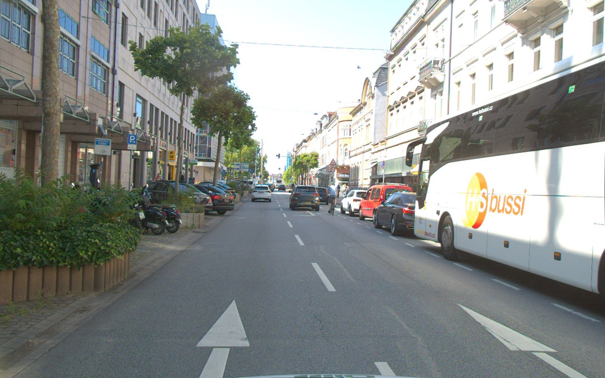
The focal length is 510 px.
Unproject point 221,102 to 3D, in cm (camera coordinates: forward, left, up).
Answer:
(3038, 512, 477)

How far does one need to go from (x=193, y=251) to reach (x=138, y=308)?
221 inches

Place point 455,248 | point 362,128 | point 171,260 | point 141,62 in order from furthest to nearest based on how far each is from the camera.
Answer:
point 362,128 > point 141,62 > point 455,248 > point 171,260

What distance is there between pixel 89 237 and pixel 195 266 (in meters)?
2.97

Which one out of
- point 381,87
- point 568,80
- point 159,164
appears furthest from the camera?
point 381,87

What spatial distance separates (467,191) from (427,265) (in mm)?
1774

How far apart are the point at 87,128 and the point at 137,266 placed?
1622cm

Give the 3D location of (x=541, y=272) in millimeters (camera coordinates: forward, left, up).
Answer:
(7947, -3661, -1289)

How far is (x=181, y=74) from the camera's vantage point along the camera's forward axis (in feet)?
59.0

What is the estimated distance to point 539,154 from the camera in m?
8.18

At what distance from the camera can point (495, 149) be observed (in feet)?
31.4

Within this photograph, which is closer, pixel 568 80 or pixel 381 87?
pixel 568 80

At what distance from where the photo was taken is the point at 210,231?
17.1m

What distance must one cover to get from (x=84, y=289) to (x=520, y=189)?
7056mm

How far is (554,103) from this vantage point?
312 inches

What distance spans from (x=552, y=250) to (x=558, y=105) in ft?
7.09

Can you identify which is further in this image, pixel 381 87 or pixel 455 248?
pixel 381 87

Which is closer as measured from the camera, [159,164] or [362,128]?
[159,164]

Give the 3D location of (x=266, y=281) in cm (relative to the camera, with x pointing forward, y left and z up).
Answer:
(836, 68, -150)

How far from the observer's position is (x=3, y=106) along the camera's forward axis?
59.7 ft

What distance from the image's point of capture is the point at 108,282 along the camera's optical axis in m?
7.54

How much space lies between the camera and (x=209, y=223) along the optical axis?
20.7 m

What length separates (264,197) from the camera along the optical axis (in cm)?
4443
